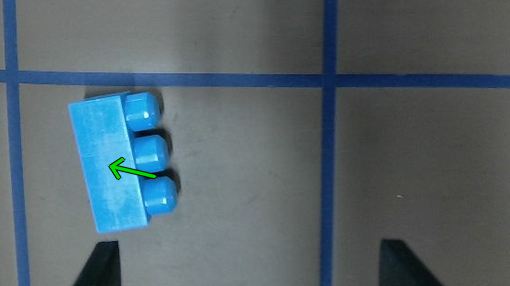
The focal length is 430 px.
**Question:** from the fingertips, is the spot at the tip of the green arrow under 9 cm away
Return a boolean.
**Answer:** false

